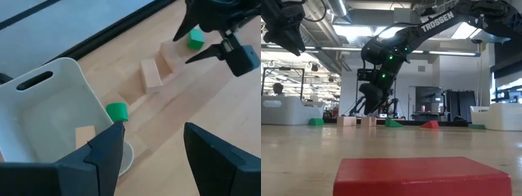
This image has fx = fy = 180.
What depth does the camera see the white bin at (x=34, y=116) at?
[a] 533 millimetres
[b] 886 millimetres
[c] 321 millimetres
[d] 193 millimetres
[c]
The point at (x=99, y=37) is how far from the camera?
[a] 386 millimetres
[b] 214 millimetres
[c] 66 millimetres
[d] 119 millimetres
[a]
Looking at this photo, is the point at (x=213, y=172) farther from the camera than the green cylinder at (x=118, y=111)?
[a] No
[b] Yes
[a]
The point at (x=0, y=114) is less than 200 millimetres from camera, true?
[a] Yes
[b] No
[b]
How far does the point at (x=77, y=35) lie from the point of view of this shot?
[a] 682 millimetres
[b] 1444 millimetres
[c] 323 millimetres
[b]
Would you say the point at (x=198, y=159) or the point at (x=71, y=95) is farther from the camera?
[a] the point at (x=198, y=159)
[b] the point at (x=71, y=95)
[b]
